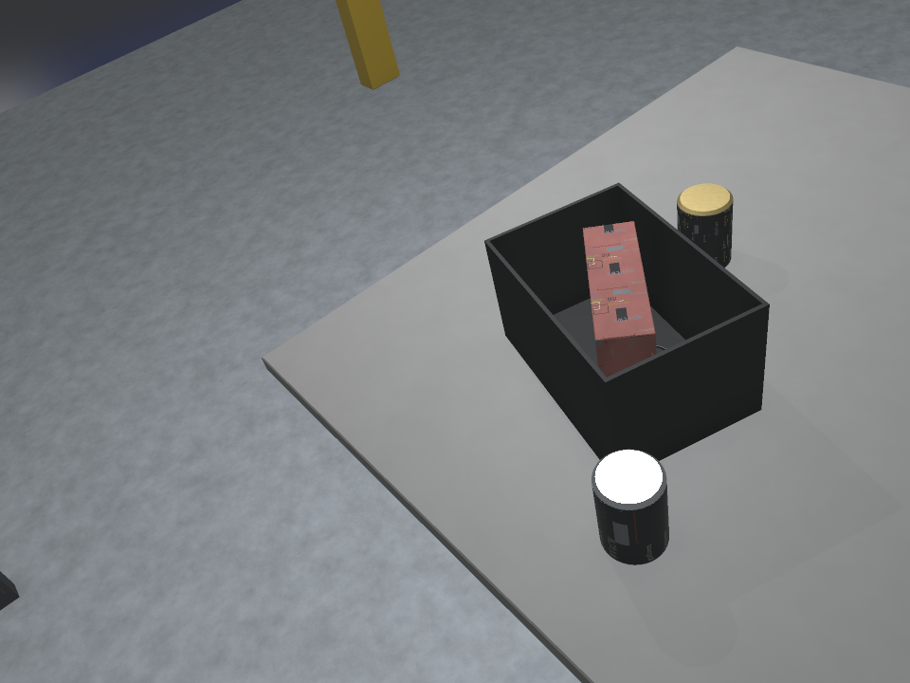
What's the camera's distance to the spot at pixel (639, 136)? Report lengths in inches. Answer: 57.6 inches
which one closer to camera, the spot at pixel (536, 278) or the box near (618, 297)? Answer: The box near (618, 297)
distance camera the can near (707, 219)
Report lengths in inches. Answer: 43.1 inches
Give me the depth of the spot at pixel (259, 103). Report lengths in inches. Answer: 153.8 inches
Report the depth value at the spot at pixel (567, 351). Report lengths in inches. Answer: 35.6 inches
